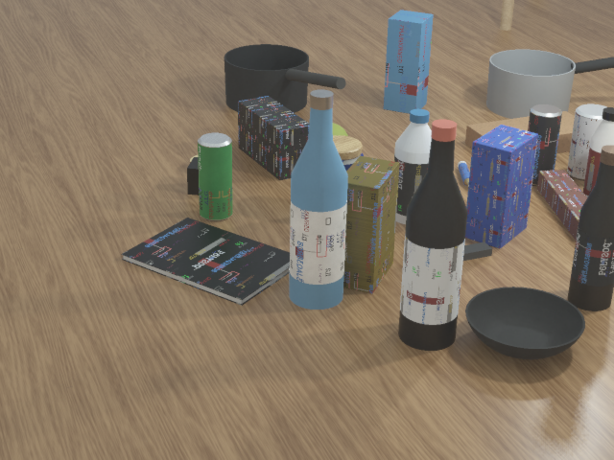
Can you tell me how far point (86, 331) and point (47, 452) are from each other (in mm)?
253

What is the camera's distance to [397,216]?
1.750 metres

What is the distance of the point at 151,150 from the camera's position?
1992 millimetres

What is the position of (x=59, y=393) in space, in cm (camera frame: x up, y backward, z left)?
(-19.8, -132.2, 30.0)

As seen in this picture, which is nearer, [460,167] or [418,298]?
[418,298]

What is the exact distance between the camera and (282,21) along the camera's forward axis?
274.5cm

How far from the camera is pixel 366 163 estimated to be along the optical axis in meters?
1.549

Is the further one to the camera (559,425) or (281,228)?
(281,228)

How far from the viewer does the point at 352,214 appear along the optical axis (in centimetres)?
150.6

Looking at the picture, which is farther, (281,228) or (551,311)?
(281,228)

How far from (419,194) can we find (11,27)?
5.326ft

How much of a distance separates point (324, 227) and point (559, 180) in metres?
0.552

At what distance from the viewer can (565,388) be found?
135.3 centimetres

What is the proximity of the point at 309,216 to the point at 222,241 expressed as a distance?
256 mm

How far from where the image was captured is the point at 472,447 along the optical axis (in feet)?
4.089

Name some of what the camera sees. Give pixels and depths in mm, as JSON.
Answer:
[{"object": "block", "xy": [477, 251], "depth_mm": 1644}, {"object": "bottle", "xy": [434, 249], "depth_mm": 1354}]

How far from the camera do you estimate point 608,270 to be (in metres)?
1.492

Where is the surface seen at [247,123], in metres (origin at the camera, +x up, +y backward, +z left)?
(0.191, -1.951, 0.105)
